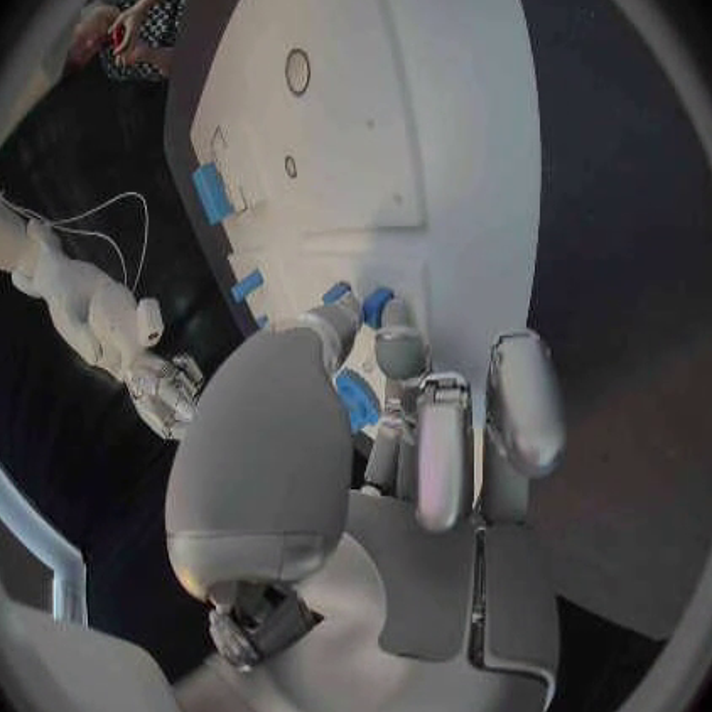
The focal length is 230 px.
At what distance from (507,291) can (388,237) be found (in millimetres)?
64

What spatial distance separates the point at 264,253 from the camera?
0.750ft

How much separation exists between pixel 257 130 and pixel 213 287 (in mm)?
637

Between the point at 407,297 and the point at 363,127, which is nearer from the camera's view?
the point at 363,127

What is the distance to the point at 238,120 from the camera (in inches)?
5.39

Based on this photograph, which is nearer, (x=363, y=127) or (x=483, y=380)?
(x=363, y=127)

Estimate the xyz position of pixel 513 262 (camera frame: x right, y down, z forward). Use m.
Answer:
(0.066, -0.032, 0.081)

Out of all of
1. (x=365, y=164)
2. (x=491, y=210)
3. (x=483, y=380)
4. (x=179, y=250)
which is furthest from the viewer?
(x=179, y=250)

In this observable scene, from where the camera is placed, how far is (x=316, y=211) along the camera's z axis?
139 mm

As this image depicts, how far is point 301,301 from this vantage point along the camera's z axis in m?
0.219

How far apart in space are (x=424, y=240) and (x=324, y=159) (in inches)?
2.62

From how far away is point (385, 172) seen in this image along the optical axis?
0.309ft

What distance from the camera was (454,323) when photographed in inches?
4.57

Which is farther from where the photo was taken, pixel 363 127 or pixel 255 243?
pixel 255 243

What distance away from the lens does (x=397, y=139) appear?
82 millimetres

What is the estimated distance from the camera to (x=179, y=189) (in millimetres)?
427

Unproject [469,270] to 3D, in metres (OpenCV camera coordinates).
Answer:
(0.053, -0.032, 0.096)

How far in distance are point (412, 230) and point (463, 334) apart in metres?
0.051

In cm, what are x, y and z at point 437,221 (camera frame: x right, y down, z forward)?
(3.7, -4.9, 9.5)

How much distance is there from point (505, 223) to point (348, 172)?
0.078 metres

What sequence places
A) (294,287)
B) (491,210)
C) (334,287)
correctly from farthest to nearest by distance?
1. (294,287)
2. (334,287)
3. (491,210)

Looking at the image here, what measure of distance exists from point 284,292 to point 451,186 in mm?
194

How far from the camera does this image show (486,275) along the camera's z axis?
0.301 feet
